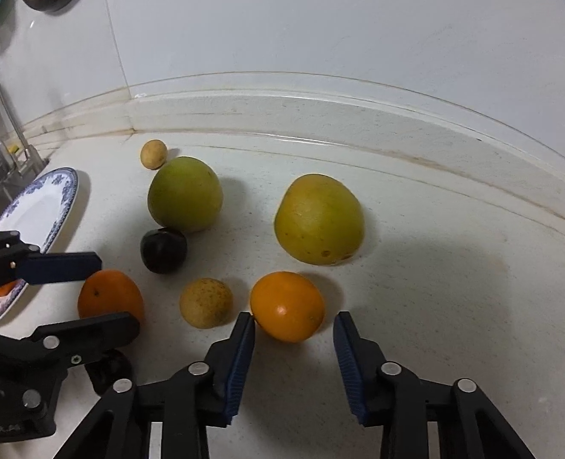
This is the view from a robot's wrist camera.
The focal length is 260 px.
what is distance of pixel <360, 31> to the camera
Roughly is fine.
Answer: 157 millimetres.
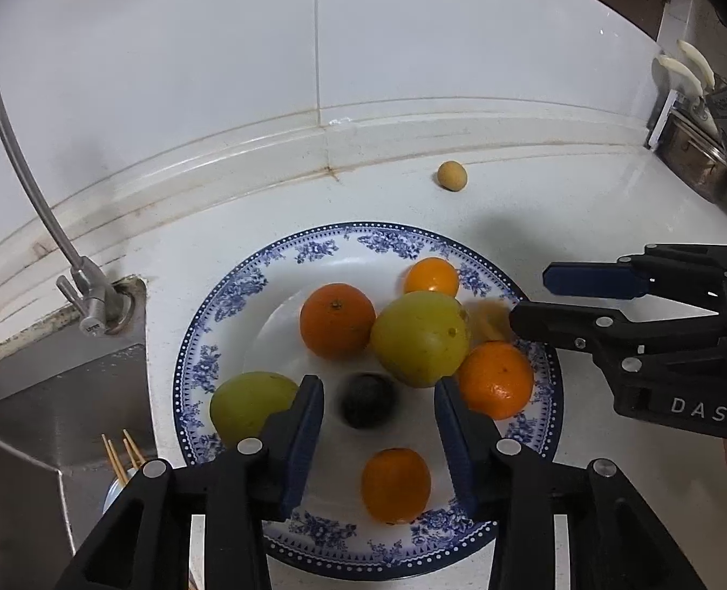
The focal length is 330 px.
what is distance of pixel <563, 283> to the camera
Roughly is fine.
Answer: 152 millimetres.
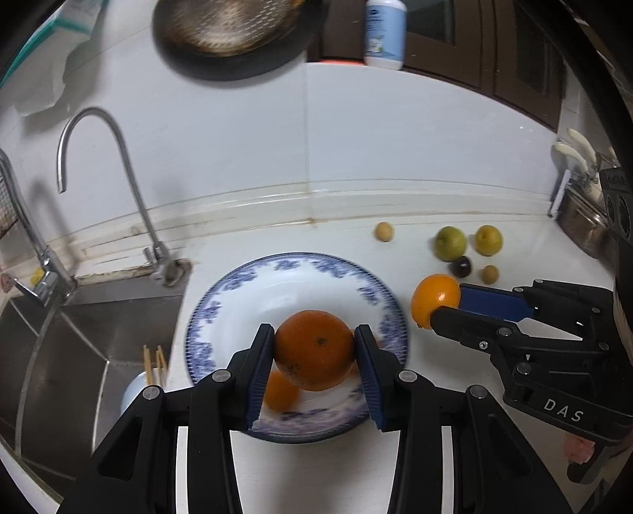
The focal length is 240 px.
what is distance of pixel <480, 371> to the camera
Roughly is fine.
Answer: 185 millimetres.
